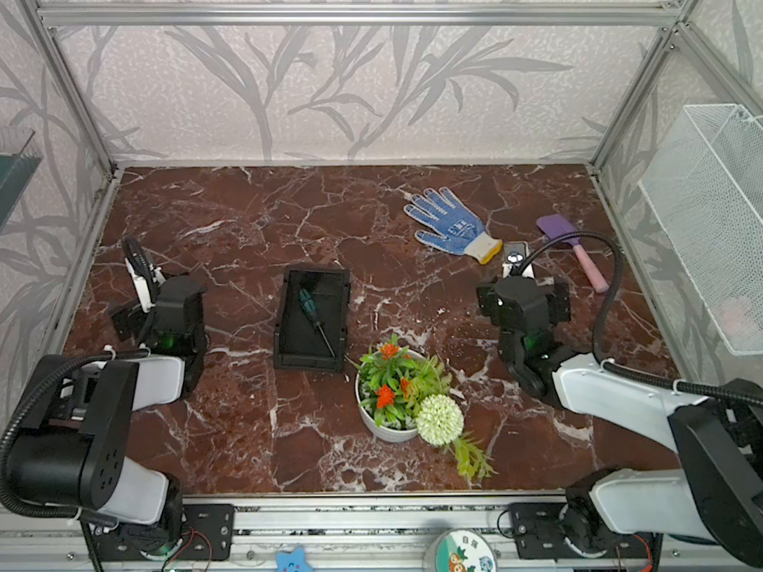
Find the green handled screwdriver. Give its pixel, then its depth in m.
(305, 298), 0.978 m
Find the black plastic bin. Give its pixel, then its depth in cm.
(311, 329), 96.0 cm
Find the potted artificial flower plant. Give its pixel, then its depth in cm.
(405, 392), 70.0 cm
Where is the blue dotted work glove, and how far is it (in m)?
(456, 232), 1.107 m
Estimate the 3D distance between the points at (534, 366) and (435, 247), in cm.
43.3
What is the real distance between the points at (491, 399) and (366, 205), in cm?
47.8
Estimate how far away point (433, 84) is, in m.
1.118
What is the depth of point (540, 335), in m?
0.699
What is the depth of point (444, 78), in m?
1.106
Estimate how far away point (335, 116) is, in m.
1.185
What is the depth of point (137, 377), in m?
0.512
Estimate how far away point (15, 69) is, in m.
0.930
